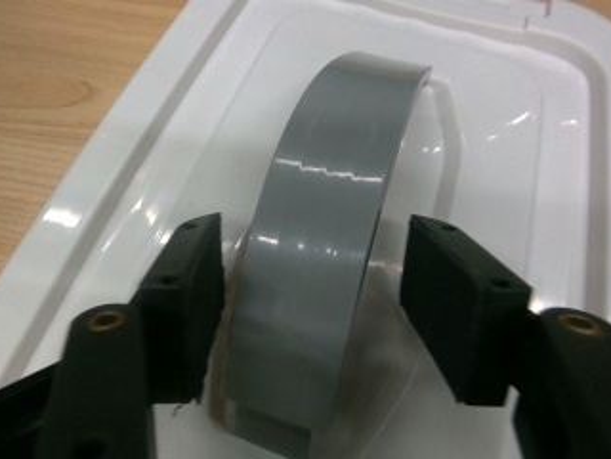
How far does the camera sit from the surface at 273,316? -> Approx. 7.9cm.
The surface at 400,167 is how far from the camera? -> Approx. 14.4cm.
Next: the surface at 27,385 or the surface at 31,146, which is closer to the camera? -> The surface at 27,385.
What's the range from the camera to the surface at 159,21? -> Approx. 16.5cm.
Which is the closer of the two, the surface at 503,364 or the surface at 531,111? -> The surface at 503,364.
